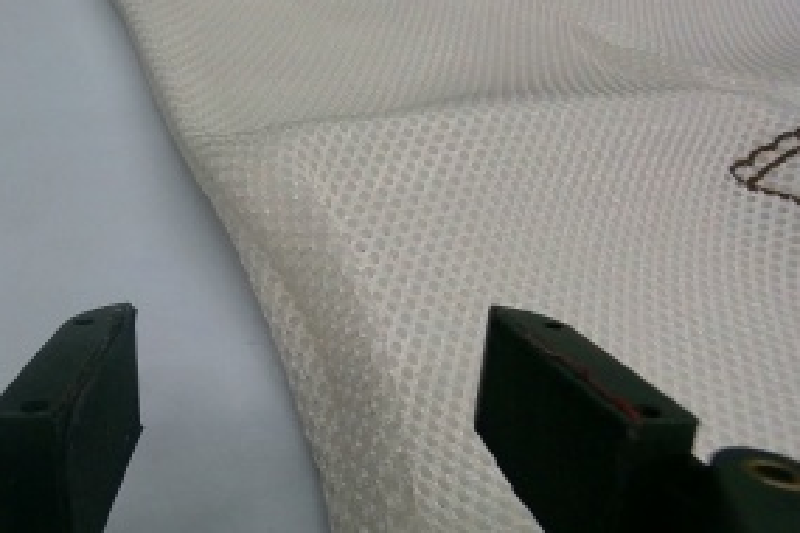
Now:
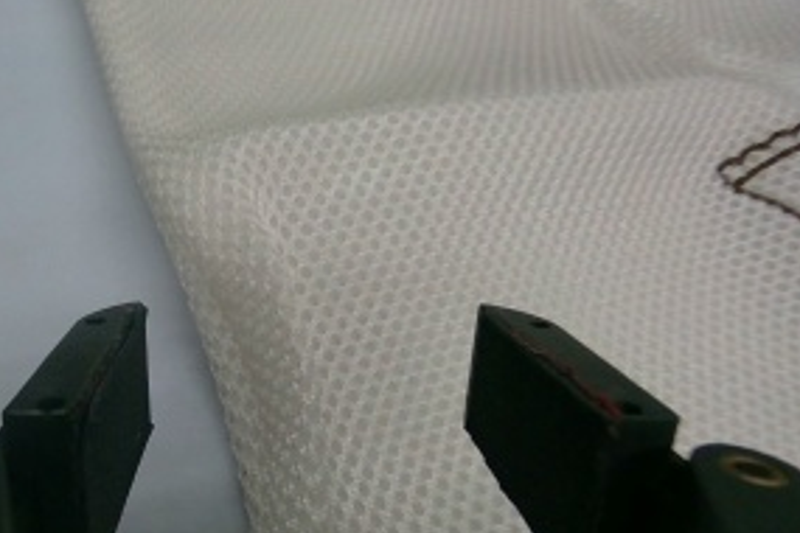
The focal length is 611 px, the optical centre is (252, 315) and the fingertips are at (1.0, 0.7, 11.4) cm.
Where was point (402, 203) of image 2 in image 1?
[445, 189]
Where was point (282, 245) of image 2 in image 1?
[338, 223]
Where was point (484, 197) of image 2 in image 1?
[518, 186]
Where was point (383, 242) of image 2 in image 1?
[429, 222]
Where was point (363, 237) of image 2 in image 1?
[411, 217]
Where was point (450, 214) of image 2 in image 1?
[489, 200]
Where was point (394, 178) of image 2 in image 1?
[436, 167]
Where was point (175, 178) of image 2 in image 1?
[237, 165]
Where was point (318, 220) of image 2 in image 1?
[369, 202]
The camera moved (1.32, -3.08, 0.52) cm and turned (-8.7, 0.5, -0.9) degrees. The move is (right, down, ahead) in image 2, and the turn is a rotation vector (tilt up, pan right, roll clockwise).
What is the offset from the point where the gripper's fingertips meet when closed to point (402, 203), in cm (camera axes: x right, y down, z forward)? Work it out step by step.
Match in image 1: (445, 189)
Lens distortion: small
Corrected for the turn = (445, 189) rotated by (8.7, -0.5, 0.9) degrees = (450, 92)
Parallax in y = 92 - 203 = -111 px
Pixels from centre = 92 - 315 = -223 px
Depth = (focal length × move down - pixels from centre × move ahead) / parallax = (611 × (-3.08) - (-223) × 0.52) / (-111) = (-1881.88 - (-115.96)) / (-111) = -1765.92 / (-111) = 15.9 cm
Right of the camera = (x - centre x) × depth / focal length = (402 - 252) × 15.9 / 611 = 3.9 cm
Down from the camera = (y - centre y) × depth / focal length = (203 - 315) × 15.9 / 611 = -2.9 cm
Offset = (right, down, depth) - fingertips = (3.9, -2.9, 15.9) - (1.0, 0.7, 11.4) = (2.9, -3.6, 4.5) cm
Is that point where the fingertips would close? no
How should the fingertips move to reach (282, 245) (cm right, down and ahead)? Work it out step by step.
Match in image 1: (338, 223)
Lens distortion: small
Corrected for the turn = (338, 223) rotated by (8.7, -0.5, 0.9) degrees = (338, 127)
Parallax in y = 127 - 245 = -118 px
Pixels from centre = 127 - 315 = -188 px
Depth = (focal length × move down - pixels from centre × move ahead) / parallax = (611 × (-3.08) - (-188) × 0.52) / (-118) = (-1881.88 - (-97.76)) / (-118) = -1784.12 / (-118) = 15.1 cm
Right of the camera = (x - centre x) × depth / focal length = (282 - 252) × 15.1 / 611 = 0.7 cm
Down from the camera = (y - centre y) × depth / focal length = (245 - 315) × 15.1 / 611 = -1.7 cm
Offset = (right, down, depth) - fingertips = (0.7, -1.7, 15.1) - (1.0, 0.7, 11.4) = (-0.3, -2.4, 3.7) cm
Is that point where the fingertips would close? no
